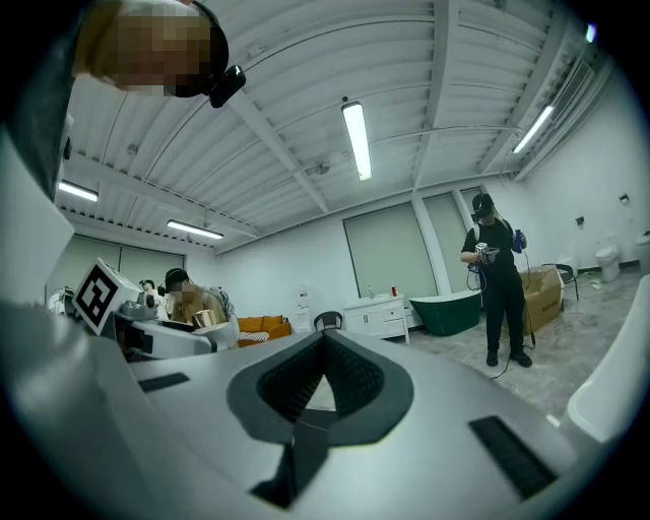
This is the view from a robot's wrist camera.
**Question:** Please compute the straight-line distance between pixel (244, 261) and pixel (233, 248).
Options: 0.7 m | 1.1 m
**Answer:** 0.7 m

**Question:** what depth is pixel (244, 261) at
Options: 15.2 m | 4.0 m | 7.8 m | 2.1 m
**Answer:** 4.0 m

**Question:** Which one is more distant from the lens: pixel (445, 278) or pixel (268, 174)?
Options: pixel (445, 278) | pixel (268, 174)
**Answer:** pixel (445, 278)

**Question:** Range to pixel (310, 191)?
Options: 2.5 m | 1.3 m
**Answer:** 2.5 m

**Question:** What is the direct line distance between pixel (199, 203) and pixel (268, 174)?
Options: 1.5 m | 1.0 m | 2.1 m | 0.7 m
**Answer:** 1.5 m

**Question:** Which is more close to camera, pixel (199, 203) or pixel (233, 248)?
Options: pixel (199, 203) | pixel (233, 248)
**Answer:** pixel (199, 203)

